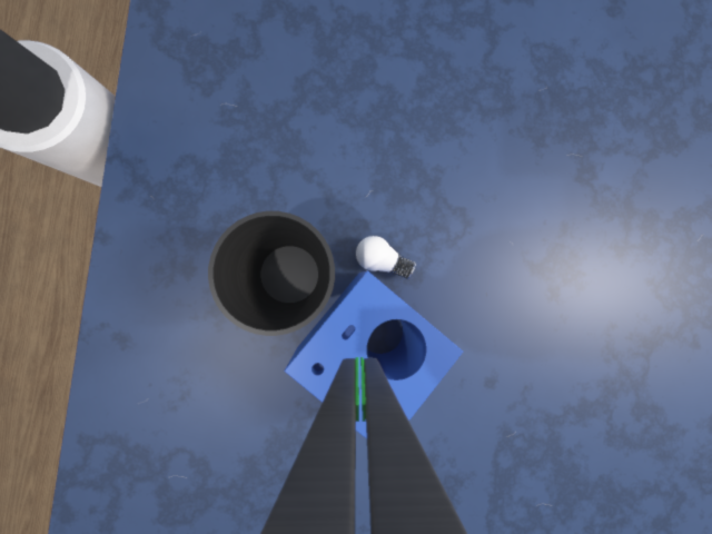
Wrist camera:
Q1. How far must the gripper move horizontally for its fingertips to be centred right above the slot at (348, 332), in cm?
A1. 0.8 cm

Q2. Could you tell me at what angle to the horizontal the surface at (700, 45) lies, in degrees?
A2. 0 degrees

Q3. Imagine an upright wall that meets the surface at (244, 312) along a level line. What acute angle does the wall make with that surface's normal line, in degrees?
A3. 81 degrees

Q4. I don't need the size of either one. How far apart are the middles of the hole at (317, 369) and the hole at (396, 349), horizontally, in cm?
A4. 5.2 cm

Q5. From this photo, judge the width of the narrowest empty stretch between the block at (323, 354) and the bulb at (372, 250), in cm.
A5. 0.5 cm

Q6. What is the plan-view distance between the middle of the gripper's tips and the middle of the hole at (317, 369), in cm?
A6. 2.8 cm

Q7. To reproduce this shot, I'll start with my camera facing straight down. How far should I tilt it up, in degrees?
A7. 4 degrees

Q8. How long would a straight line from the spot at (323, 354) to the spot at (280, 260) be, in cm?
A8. 10.1 cm

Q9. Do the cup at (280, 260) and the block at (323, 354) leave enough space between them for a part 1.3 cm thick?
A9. nope

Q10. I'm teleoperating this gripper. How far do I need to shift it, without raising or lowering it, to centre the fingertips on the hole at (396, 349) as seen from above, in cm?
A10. 2.8 cm

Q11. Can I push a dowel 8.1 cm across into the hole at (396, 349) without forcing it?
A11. nope

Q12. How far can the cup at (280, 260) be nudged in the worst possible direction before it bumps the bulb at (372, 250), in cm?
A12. 2.8 cm

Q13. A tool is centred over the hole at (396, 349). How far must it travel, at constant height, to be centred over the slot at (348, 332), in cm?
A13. 3.3 cm

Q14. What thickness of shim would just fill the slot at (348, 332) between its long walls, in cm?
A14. 0.5 cm

